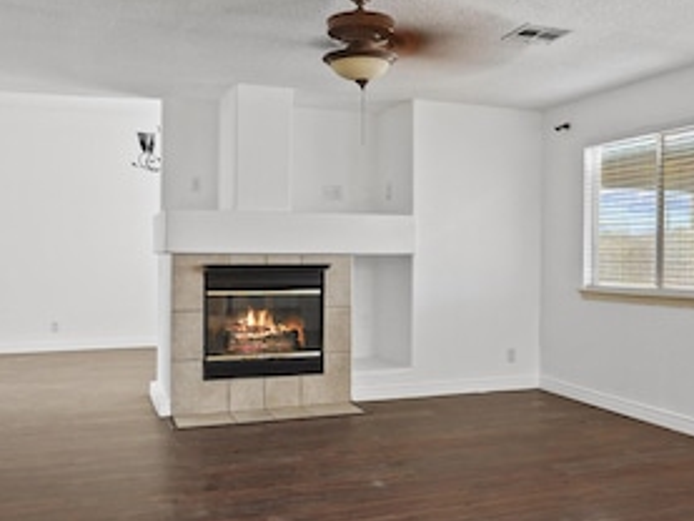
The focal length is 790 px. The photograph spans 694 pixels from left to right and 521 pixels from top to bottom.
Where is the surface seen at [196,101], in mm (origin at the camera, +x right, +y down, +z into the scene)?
(-1225, -1333, 6843)

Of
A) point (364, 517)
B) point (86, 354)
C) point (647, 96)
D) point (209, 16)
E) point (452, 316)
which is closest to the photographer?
point (364, 517)

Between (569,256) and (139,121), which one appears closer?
(569,256)

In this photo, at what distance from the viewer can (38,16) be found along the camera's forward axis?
4521 millimetres

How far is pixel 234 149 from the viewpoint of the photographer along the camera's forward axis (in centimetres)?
629

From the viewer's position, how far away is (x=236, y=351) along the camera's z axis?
6267mm

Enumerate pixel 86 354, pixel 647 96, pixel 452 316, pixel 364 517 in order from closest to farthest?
pixel 364 517, pixel 647 96, pixel 452 316, pixel 86 354

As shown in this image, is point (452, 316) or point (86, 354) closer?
point (452, 316)

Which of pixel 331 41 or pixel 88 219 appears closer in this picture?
pixel 331 41

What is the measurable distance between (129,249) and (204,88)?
14.6 feet

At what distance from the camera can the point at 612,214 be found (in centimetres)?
615

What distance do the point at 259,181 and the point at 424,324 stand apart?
181 centimetres

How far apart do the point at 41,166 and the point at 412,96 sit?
18.0 feet

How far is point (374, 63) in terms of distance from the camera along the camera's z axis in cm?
413

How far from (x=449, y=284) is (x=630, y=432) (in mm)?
2087

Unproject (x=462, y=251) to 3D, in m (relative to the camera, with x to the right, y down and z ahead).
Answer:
(1.02, -0.08, 6.78)

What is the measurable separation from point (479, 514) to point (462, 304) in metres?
3.27

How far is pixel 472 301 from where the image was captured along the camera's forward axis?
6827 mm

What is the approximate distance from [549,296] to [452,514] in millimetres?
3583

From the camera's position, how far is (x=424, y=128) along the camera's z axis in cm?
664

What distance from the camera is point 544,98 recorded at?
644 centimetres

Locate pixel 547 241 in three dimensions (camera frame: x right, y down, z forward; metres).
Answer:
(1.81, -0.17, 6.94)

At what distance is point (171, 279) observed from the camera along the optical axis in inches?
241
